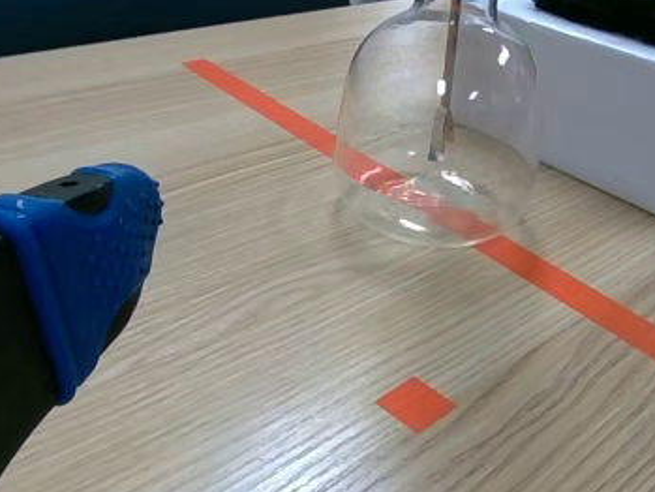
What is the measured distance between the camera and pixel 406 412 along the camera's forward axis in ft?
0.832

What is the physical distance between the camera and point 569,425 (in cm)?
25.0

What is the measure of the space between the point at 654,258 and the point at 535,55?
0.418 ft

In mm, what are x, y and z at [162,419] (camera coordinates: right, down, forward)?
(-53, 56, 248)

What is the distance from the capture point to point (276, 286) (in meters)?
0.308

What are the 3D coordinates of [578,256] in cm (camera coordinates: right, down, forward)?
(11.7, 0.5, 33.6)

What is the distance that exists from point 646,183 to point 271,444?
23.9 cm

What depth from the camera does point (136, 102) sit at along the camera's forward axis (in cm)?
44.9

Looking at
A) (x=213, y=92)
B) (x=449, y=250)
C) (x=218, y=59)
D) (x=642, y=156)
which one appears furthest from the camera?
(x=218, y=59)

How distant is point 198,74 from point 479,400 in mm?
319

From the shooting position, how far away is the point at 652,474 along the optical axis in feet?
0.767

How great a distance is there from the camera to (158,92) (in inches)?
18.16

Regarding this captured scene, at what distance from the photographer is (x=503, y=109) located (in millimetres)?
294

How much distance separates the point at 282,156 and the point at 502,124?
0.142 m

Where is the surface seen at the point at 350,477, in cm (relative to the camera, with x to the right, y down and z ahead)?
(0.7, 7.1, 23.1)

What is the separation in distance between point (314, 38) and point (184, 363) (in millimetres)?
359

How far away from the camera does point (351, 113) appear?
1.045ft

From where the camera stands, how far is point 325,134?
0.424m

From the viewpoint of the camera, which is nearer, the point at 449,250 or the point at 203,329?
the point at 203,329

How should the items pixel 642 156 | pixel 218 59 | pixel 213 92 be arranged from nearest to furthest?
1. pixel 642 156
2. pixel 213 92
3. pixel 218 59

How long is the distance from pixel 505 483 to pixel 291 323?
0.101 m

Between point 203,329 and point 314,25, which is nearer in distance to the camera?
point 203,329

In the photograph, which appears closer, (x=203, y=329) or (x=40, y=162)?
(x=203, y=329)
